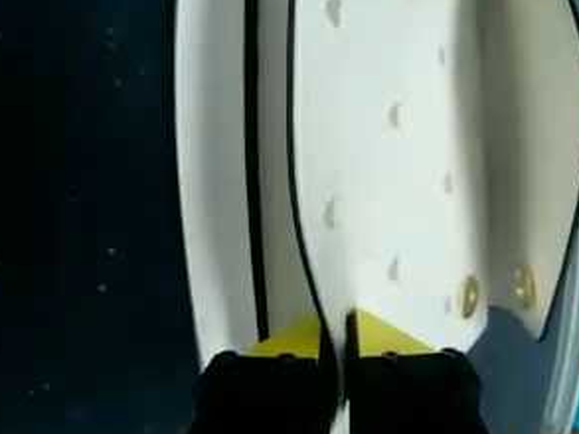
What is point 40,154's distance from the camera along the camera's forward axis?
0.10 metres

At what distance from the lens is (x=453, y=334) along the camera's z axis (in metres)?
0.16

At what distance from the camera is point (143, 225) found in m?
0.12

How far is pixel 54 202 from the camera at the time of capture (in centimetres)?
10.0

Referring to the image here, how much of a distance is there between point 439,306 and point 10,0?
6.78 inches

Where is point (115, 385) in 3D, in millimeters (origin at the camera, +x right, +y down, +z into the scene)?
(-54, 53, 113)

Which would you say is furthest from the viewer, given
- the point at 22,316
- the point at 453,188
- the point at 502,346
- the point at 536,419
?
the point at 536,419

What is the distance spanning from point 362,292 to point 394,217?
0.082 ft

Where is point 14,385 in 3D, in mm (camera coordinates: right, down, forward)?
(-78, 50, 93)

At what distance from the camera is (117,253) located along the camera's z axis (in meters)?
0.11

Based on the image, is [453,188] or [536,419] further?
[536,419]

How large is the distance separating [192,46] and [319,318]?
0.286 ft

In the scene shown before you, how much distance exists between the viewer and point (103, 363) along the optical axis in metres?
0.11

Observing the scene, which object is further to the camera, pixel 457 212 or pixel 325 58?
pixel 457 212

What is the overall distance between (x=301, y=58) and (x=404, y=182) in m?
0.06

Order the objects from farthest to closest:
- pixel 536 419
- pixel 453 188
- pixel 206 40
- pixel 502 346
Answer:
pixel 536 419 > pixel 502 346 > pixel 453 188 > pixel 206 40

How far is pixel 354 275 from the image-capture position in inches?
4.34

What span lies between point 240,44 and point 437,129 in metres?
0.07

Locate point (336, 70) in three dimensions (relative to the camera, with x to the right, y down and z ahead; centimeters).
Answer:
(1.1, -3.5, 9.6)

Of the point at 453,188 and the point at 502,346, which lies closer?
the point at 453,188

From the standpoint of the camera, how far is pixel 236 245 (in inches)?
5.23

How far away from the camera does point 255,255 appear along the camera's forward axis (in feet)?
0.45

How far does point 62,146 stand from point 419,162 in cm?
10.7
